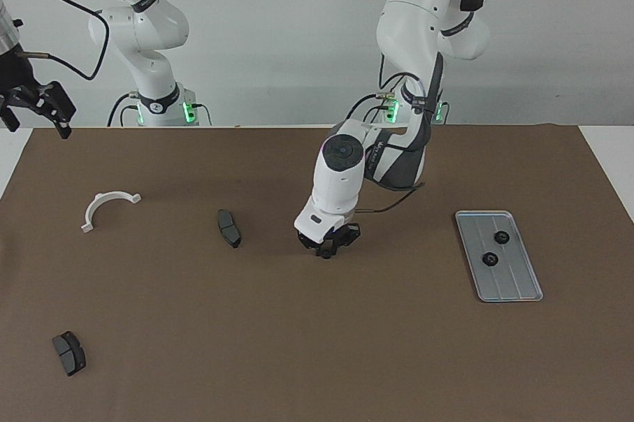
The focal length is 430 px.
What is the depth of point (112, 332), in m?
0.881
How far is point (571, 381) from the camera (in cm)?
84.4
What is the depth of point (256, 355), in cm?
85.9
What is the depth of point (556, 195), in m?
1.114
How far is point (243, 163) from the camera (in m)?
1.165
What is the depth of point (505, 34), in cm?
175.0
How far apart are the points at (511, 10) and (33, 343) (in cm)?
189.3
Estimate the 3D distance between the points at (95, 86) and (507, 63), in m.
1.783
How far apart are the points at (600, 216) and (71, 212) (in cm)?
131.6
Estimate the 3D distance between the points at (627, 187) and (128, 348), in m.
1.292
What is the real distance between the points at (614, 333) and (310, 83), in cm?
143.3
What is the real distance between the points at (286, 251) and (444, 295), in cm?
36.7
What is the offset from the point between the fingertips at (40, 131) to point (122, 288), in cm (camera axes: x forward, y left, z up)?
22.1, -4.8, -30.5
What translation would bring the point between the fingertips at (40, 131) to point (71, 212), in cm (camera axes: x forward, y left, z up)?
33.5, 12.3, -13.8
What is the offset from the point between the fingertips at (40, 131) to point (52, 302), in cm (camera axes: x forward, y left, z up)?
20.0, 9.5, -33.1
